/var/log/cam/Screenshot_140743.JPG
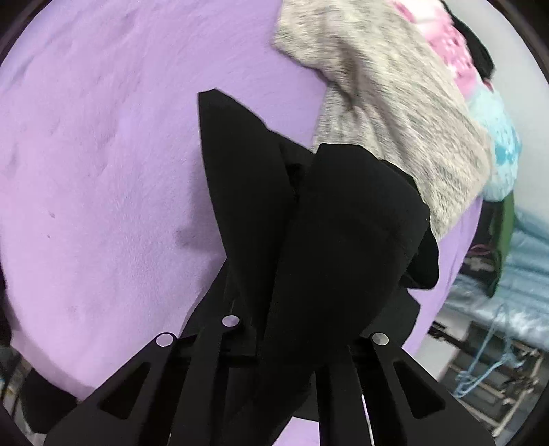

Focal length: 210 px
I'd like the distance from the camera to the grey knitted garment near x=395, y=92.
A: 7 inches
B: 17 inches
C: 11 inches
A
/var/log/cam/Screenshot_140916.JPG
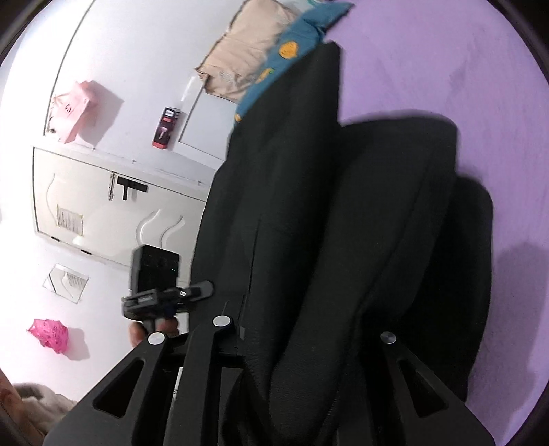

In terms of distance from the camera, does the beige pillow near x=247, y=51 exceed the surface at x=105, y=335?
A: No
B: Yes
A
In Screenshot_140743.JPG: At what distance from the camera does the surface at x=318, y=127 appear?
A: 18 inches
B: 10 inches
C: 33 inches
B
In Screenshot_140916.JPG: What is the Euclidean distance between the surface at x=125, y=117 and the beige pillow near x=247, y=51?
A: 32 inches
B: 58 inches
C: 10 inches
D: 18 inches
A
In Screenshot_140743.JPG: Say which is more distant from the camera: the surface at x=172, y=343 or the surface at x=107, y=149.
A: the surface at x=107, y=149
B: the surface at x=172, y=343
A
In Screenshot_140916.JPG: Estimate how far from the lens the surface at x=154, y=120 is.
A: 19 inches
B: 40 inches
B
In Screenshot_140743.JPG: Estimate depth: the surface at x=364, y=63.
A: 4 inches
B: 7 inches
B
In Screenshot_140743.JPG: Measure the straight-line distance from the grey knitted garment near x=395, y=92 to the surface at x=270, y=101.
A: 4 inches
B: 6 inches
B
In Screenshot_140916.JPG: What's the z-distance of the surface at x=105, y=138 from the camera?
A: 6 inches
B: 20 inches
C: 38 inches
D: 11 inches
C
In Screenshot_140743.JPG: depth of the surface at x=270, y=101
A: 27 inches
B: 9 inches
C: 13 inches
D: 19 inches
B
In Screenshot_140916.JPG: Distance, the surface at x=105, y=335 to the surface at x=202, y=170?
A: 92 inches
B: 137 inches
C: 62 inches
C
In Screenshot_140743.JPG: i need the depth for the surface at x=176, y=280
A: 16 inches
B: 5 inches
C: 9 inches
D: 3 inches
C
